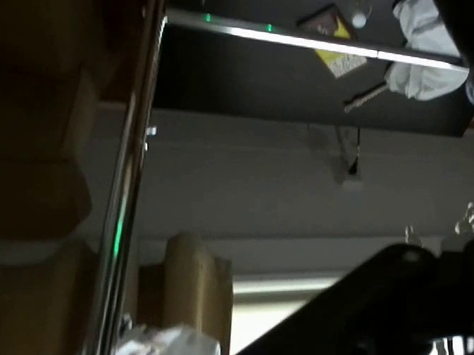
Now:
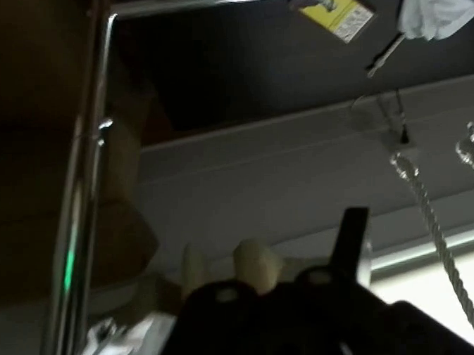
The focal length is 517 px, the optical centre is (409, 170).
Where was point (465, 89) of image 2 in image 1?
[417, 139]
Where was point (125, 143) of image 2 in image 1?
[88, 100]
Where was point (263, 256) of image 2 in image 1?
[198, 252]
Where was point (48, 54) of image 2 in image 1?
[49, 3]
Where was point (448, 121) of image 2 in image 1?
[397, 166]
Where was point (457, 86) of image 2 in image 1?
[411, 135]
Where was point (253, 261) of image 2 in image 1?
[189, 254]
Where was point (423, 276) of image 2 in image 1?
hidden
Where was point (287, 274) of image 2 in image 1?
[214, 274]
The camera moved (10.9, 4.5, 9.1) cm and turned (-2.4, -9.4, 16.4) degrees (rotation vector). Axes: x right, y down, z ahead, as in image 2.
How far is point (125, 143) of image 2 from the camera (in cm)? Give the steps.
Same point in image 1: (88, 100)
Lens distortion: small
With the camera's turn undone = (88, 100) rotated by (2.4, 9.4, -16.4) degrees = (185, 160)
Disparity in x = 185 - 125 = 60 px
Pixels from centre = 185 - 409 = -224 px
Depth = (focal length * move right - pixels from centre * move ahead) / disparity = (517 * 10.9 - (-224) * 9.1) / 60 = (5635.3 - (-2038.4)) / 60 = 7673.7 / 60 = 127.9 cm
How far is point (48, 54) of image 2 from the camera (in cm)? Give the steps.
Same point in image 1: (49, 3)
Lens distortion: small
With the camera's turn undone = (49, 3) rotated by (2.4, 9.4, -16.4) degrees = (128, 85)
Disparity in x = 128 - 48 = 80 px
Pixels from centre = 128 - 409 = -281 px
Depth = (focal length * move right - pixels from centre * move ahead) / disparity = (517 * 10.9 - (-281) * 9.1) / 80 = (5635.3 - (-2557.1)) / 80 = 8192.4 / 80 = 102.4 cm
